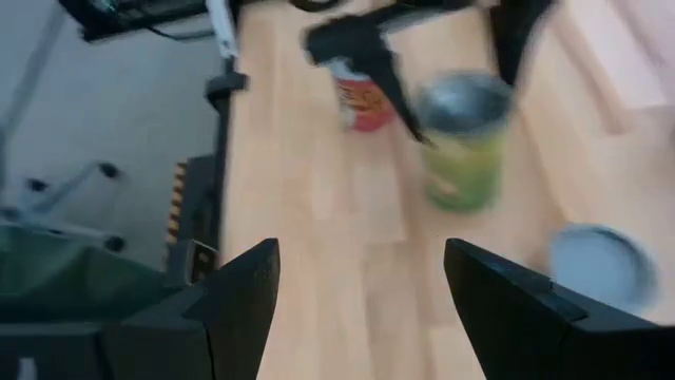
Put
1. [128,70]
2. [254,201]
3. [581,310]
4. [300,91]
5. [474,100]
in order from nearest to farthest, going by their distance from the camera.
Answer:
[581,310] < [474,100] < [254,201] < [300,91] < [128,70]

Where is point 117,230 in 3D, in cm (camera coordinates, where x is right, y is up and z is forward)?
(-93.1, -16.6, 145.9)

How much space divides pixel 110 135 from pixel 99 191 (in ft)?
1.061

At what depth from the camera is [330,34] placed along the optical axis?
0.657 ft

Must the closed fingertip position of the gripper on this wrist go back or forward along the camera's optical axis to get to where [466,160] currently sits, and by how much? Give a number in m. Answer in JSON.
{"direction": "forward", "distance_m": 0.138}

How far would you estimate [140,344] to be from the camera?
0.041 meters

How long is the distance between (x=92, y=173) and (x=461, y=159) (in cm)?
183.4

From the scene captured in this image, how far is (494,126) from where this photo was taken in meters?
0.226

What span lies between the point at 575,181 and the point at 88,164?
1972 millimetres

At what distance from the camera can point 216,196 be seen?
1.281 feet

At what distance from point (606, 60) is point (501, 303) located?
42.2 cm

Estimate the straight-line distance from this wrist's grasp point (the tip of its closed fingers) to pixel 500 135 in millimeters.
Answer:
170

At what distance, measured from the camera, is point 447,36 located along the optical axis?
42.8 cm

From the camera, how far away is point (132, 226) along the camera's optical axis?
4.774 feet

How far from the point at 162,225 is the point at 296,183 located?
49.38 inches

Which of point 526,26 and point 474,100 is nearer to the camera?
point 526,26

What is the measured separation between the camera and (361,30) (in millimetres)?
202

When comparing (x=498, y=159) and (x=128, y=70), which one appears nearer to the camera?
(x=498, y=159)

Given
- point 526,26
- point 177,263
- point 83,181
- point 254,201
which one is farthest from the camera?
point 83,181

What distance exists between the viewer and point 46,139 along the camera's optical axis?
5.917 ft

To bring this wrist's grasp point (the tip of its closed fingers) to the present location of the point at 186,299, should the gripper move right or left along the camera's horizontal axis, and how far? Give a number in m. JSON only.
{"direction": "left", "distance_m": 0.039}

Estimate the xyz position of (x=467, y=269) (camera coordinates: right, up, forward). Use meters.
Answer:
(0.035, -0.021, 0.092)

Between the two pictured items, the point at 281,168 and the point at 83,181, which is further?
the point at 83,181

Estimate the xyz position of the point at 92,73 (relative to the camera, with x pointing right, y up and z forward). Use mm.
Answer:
(-1414, 688, 1981)

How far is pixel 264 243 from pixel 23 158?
7.625ft

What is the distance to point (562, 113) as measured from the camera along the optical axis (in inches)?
13.87

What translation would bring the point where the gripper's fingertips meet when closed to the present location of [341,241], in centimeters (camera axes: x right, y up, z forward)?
(-0.5, -3.0, 23.1)
